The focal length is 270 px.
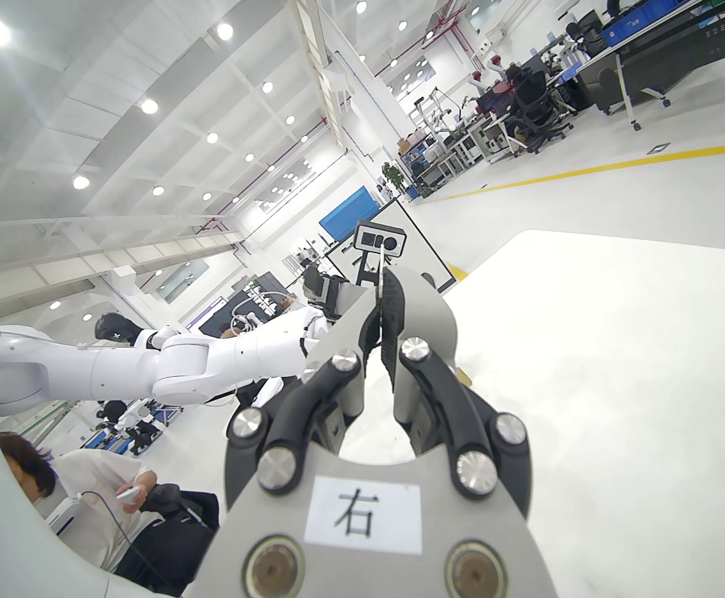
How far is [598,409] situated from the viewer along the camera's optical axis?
0.790 feet

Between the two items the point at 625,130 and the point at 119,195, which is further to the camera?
the point at 119,195

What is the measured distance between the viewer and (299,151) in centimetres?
583.4

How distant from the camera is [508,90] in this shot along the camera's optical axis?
391.6 cm

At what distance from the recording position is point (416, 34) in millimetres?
5191

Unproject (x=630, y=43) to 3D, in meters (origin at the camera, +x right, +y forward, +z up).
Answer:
(2.154, 1.975, 1.987)

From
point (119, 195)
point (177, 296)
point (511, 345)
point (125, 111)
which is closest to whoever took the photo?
point (511, 345)

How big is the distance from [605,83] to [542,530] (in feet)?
13.913

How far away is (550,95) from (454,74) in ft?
8.582

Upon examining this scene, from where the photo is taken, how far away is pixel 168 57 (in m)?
2.516

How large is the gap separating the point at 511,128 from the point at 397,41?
282.4cm

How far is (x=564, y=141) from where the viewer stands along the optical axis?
3359 millimetres

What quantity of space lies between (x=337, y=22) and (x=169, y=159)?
10.398 ft

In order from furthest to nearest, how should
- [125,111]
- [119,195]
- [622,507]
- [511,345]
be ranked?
[119,195] > [125,111] > [511,345] > [622,507]

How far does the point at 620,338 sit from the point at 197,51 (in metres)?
4.196

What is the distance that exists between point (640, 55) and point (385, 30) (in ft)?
13.471

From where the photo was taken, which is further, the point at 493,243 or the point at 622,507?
the point at 493,243

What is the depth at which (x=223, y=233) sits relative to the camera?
19.363 feet

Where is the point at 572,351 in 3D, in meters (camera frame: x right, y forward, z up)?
(0.235, 0.305, -0.079)

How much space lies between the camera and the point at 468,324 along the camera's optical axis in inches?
19.27

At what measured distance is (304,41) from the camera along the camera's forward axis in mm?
3616

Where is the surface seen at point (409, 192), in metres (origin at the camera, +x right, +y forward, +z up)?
(0.896, 5.945, 2.019)
